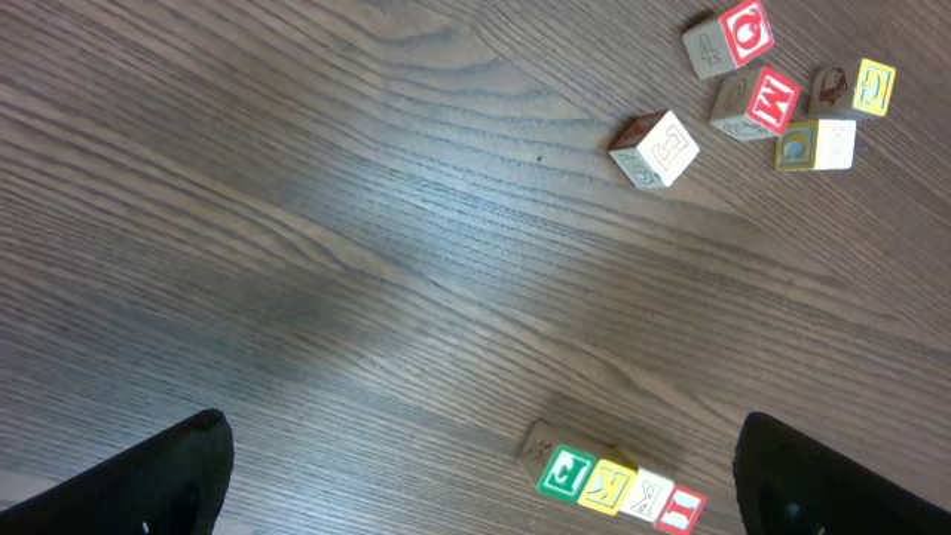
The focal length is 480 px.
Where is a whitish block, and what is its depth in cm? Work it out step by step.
Pixel: (656, 149)
Edge pixels: (633, 124), (676, 177)
Apparent span = sqrt((676 - 633)**2 + (177 - 124)**2) = 68 px
True span ~ 3.9 cm
Depth = focal length * true span / apparent span = 480 * 3.9 / 68 = 27.5 cm
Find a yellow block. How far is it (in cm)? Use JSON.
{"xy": [605, 491], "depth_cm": 28.1}
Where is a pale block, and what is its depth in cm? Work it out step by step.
Pixel: (853, 86)
Edge pixels: (852, 61), (852, 118)
Apparent span = 118 - 61 = 57 px
True span ~ 3.5 cm
Depth = focal length * true span / apparent span = 480 * 3.5 / 57 = 29.5 cm
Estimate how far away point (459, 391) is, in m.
0.278
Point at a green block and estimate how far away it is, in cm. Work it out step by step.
Pixel: (569, 468)
Edge pixels: (555, 496), (578, 450)
Apparent span = sqrt((578 - 555)**2 + (496 - 450)**2) = 51 px
True span ~ 3.0 cm
Depth = focal length * true span / apparent span = 480 * 3.0 / 51 = 28.2 cm
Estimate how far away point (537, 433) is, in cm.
29.2
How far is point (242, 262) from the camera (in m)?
0.234
